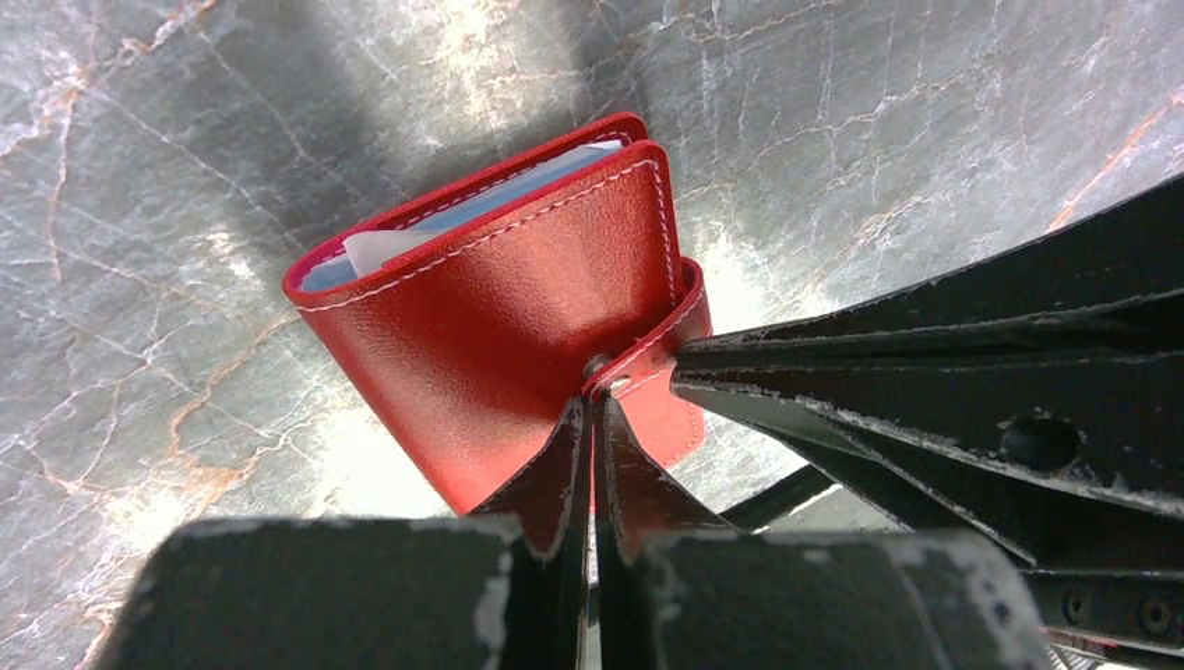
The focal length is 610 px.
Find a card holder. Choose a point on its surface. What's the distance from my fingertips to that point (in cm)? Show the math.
Where the fingertips would meet: pixel (593, 412), depth ≈ 14.9 cm
Card holder: pixel (556, 286), depth ≈ 12.4 cm
Forward = object depth - fingertip depth = 12.4 - 14.9 = -2.5 cm
Right of the fingertips ≈ -0.7 cm
Down from the fingertips ≈ -2.9 cm
Straight-line distance = √(forward² + right² + down²) = √((-2.5)² + (-0.7)² + (-2.9)²) = 3.9 cm
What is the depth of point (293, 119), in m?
0.100
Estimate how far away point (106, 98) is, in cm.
8.8
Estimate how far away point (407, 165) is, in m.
0.113
